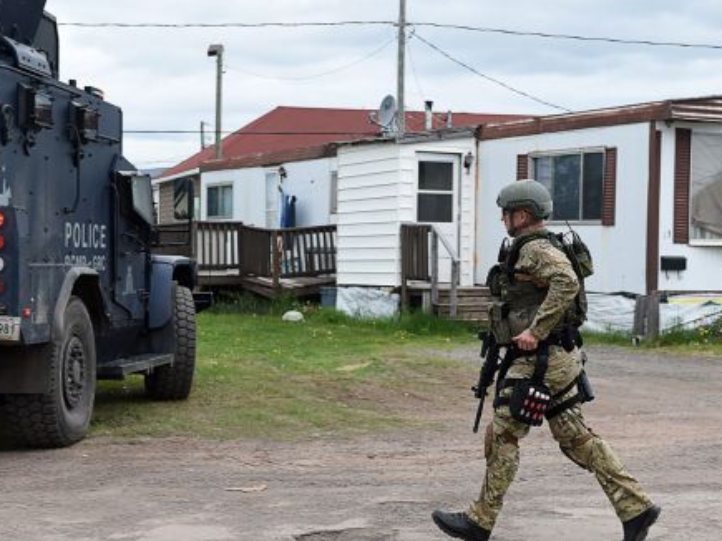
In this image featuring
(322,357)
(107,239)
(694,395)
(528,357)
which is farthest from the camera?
(322,357)

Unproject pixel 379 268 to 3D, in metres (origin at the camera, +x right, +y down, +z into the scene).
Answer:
(0.29, -0.04, 22.89)

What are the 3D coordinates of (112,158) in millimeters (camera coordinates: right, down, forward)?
(-1936, -871, 11171)

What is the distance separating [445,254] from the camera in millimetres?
22637

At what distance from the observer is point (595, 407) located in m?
12.7

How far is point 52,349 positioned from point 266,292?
16008 millimetres

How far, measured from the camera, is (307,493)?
8.15 m

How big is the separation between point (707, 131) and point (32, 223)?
1218cm

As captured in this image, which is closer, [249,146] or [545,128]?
[545,128]

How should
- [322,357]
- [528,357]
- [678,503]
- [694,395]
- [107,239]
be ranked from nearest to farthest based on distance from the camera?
1. [528,357]
2. [678,503]
3. [107,239]
4. [694,395]
5. [322,357]

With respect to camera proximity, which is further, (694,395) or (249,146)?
(249,146)

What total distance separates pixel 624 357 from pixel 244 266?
10392 mm

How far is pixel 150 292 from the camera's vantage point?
38.9 feet

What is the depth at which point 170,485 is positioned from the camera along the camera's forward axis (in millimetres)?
8392

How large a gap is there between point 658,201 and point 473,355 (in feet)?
12.3

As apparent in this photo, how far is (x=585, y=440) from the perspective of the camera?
660 cm

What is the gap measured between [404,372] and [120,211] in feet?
14.7

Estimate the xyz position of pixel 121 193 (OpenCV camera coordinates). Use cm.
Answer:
(-187, -61, 1126)

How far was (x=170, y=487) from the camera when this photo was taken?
833cm

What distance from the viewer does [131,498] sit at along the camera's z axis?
7941mm

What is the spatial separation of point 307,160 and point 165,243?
14.5m

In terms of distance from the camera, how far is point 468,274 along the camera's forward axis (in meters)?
22.7

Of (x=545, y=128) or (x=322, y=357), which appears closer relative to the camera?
(x=322, y=357)
